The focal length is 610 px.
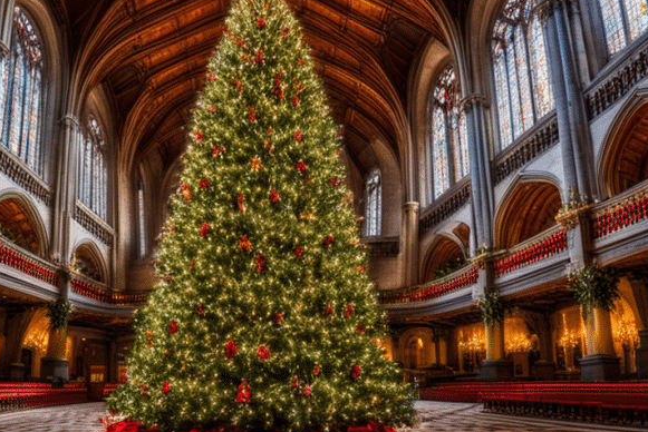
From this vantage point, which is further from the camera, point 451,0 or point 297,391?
point 451,0

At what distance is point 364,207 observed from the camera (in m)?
39.1

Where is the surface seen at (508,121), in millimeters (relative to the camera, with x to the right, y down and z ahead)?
(6628, -3466, 22698)

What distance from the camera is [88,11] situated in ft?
84.4

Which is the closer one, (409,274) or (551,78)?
(551,78)

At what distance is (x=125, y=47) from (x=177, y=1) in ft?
11.1

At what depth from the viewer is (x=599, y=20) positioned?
58.4 feet

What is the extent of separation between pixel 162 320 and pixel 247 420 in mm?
1464

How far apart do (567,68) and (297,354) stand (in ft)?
48.3

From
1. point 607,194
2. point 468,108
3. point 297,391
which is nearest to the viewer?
point 297,391

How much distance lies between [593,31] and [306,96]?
1361cm

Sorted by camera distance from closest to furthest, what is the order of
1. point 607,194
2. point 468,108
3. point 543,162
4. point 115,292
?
point 607,194 < point 543,162 < point 468,108 < point 115,292

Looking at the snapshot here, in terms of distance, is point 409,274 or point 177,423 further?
point 409,274

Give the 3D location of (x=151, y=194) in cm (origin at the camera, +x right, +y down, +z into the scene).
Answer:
(-1108, -141, 3834)

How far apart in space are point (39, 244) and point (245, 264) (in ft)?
66.1

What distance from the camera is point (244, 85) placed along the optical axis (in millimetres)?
7133

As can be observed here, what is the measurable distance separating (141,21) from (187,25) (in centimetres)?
297

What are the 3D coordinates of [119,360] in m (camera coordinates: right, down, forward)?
(-10.61, 7.44, 31.49)

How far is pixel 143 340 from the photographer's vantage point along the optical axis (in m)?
7.12

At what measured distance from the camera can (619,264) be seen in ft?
51.5

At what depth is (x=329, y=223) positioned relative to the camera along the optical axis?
6.94 meters

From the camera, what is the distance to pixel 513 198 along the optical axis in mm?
21869

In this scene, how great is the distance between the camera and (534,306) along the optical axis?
2336 centimetres
